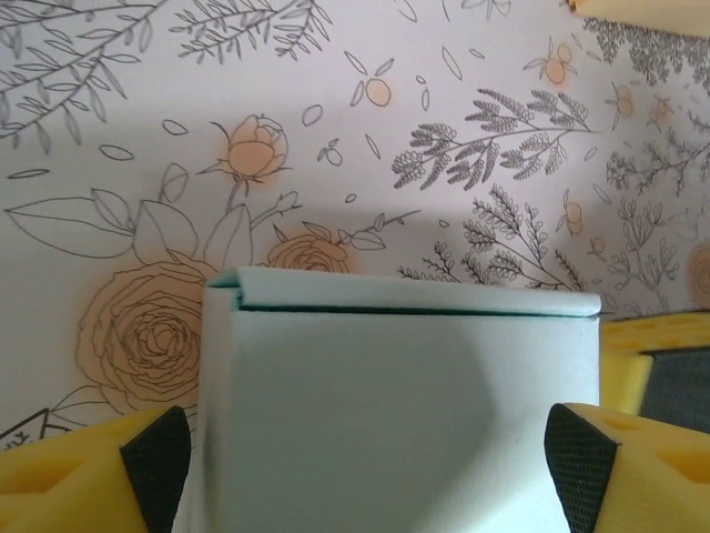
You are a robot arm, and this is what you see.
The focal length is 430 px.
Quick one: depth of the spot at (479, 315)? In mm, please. approx. 103 mm
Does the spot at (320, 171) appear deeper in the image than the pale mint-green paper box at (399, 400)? yes
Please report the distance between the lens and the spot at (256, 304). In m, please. approx. 0.077 m
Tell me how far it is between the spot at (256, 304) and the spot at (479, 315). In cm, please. approx. 5.4 cm
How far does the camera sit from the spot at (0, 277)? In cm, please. approx. 9.5 cm
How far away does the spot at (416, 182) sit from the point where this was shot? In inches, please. approx. 5.8 in
